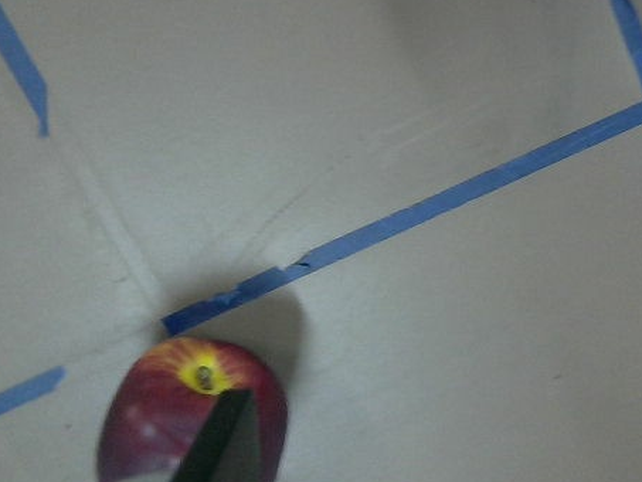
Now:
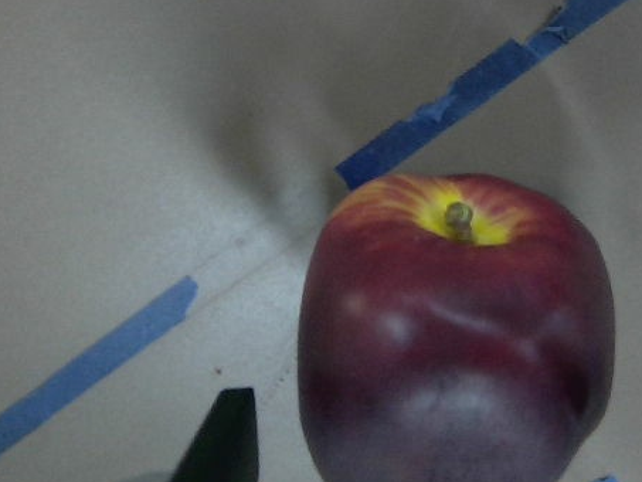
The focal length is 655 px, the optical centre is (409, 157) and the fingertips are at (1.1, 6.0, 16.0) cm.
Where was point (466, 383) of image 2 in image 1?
[174, 466]
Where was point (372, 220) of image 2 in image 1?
[154, 368]
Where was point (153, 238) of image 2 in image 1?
[45, 340]
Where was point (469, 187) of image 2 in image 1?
[221, 354]
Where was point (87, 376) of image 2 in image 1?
out of view
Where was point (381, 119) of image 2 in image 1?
[193, 297]
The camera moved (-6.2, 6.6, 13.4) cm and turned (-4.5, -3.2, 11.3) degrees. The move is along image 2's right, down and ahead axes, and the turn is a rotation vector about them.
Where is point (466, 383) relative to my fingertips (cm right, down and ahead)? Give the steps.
In image 1: (174, 466)
Lens distortion: small
Corrected for the turn = (174, 466) rotated by (4.5, 3.2, -11.3) degrees = (278, 435)
Disparity in x = 278 - 466 = -188 px
Pixels from centre = 278 - 409 = -131 px
Depth = (focal length * move right - pixels from centre * move ahead) / disparity = (655 * (-6.2) - (-131) * 13.4) / (-188) = (-4061 - (-1755.4)) / (-188) = -2305.6 / (-188) = 12.3 cm
Right of the camera = (x - centre x) * depth / focal length = (466 - 409) * 12.3 / 655 = 1.1 cm
Down from the camera = (y - centre y) * depth / focal length = (383 - 157) * 12.3 / 655 = 4.2 cm
From the fingertips = (right, down, depth) - fingertips = (1.1, 4.2, 12.3) - (1.1, 6.0, 16.0) = (0.0, -1.8, -3.7) cm
Between the fingers? no
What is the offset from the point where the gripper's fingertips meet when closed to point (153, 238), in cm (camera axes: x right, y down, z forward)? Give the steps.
In image 1: (45, 340)
Lens distortion: small
Corrected for the turn = (45, 340) rotated by (4.5, 3.2, -11.3) degrees = (134, 342)
Disparity in y = 342 - 238 = 104 px
Pixels from centre = 342 - 157 = 185 px
Depth = (focal length * move down - pixels from centre * move ahead) / disparity = (655 * 6.6 - 185 * 13.4) / 104 = (4323 - 2479) / 104 = 1844 / 104 = 17.7 cm
Right of the camera = (x - centre x) * depth / focal length = (153 - 409) * 17.7 / 655 = -6.9 cm
Down from the camera = (y - centre y) * depth / focal length = (238 - 157) * 17.7 / 655 = 2.2 cm
From the fingertips = (right, down, depth) - fingertips = (-6.9, 2.2, 17.7) - (1.1, 6.0, 16.0) = (-8.0, -3.8, 1.7) cm
Between the fingers? no
